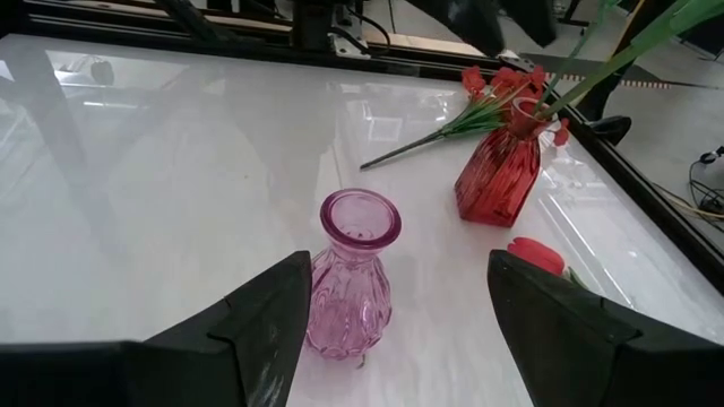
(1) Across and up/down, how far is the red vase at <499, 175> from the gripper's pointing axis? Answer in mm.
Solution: right: 102; down: 30
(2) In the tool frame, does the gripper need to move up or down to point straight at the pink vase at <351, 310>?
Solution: down
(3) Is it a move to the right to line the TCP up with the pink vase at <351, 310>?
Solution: No.
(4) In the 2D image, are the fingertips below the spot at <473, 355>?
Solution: No.
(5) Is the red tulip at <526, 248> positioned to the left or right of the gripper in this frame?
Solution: right
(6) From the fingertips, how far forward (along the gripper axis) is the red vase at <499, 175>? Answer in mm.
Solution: 205
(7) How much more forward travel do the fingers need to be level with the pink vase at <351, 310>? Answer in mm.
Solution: 63
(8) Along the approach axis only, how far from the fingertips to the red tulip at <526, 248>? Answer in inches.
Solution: 7.4
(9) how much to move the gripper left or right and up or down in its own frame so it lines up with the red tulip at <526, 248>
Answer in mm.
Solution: right: 128; down: 90
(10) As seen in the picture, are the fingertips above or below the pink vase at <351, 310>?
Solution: Above.
